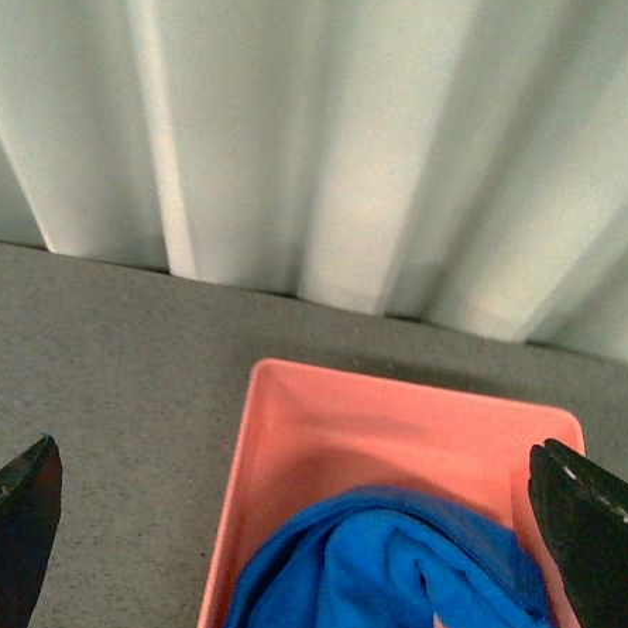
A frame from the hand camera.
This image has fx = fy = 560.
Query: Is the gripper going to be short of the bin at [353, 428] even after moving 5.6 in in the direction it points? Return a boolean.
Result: true
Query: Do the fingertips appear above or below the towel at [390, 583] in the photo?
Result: above
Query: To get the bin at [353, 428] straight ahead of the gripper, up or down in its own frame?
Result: down
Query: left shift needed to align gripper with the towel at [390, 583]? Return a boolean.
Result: false
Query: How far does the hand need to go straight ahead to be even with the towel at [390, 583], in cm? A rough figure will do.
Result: 17 cm
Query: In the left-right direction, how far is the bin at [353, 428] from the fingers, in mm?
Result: 92 mm right
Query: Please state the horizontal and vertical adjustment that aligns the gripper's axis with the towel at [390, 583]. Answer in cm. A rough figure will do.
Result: 10 cm right and 28 cm down
